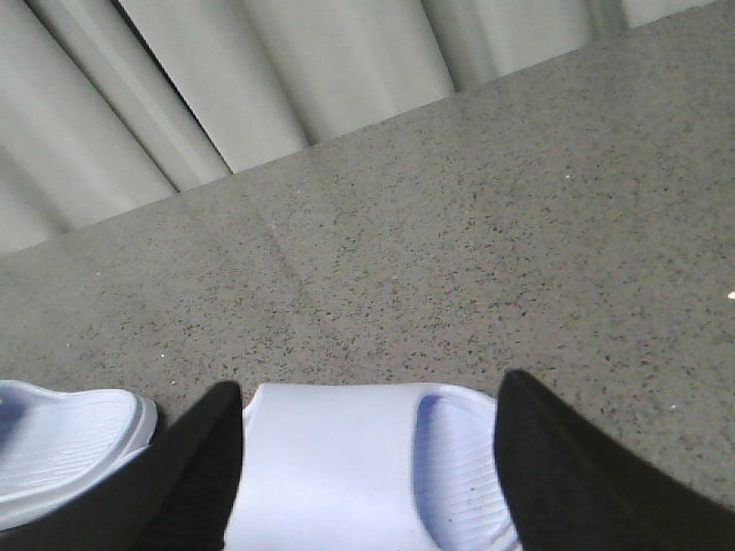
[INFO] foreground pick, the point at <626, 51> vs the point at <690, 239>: The point at <690, 239>.
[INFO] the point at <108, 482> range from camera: 7.7 centimeters.
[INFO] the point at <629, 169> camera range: 37.9 centimeters.
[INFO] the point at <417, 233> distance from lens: 42.0 centimeters.
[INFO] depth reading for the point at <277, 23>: 56.1 centimeters.
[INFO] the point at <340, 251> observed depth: 44.2 centimeters.
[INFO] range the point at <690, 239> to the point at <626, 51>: 25.6 centimeters.
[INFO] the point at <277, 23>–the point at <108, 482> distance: 55.6 centimeters.
